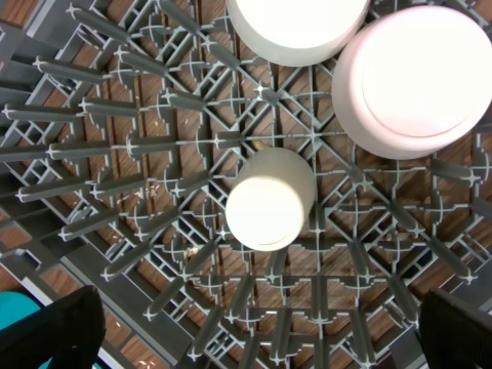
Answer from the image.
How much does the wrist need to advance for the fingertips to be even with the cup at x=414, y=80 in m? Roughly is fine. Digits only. 0.16
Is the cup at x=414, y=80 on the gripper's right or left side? right
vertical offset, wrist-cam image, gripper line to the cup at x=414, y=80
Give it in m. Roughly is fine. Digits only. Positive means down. -0.04
